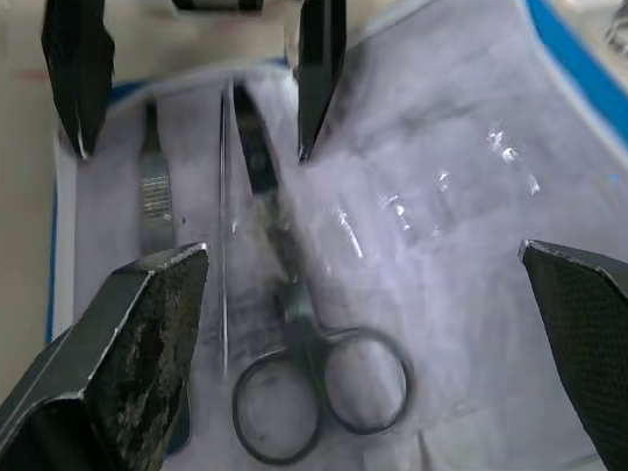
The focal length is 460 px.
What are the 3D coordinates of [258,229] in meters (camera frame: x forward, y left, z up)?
(0.147, 0.018, 0.002)

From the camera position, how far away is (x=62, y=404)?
0.178 ft

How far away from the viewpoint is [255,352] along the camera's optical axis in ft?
0.410

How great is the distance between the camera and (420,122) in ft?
0.499

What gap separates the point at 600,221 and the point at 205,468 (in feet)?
0.401

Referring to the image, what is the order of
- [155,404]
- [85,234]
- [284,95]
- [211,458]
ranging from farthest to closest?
[284,95]
[85,234]
[211,458]
[155,404]

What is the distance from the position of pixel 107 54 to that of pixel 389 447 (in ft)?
0.531

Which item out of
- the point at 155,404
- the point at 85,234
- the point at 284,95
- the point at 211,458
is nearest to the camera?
the point at 155,404

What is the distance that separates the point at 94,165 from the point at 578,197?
0.157 meters

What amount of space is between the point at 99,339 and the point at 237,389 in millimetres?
66

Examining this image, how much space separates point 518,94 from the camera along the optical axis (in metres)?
0.147

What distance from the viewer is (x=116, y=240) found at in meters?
0.145

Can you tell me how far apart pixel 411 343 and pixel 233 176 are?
3.21 inches

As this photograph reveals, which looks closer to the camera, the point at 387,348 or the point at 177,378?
the point at 177,378

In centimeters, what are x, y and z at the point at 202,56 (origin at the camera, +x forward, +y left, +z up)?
(19.8, 4.8, 7.8)

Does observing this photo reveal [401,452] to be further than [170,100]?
No

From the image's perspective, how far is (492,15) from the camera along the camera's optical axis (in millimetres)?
159

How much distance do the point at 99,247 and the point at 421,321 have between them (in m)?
0.100

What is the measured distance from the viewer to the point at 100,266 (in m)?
0.139

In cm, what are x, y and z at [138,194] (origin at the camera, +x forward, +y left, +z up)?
(15.5, 5.9, 1.4)

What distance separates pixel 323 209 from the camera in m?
0.147

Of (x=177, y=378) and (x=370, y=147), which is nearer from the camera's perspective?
(x=177, y=378)

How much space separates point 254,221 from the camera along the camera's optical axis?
14.9 cm
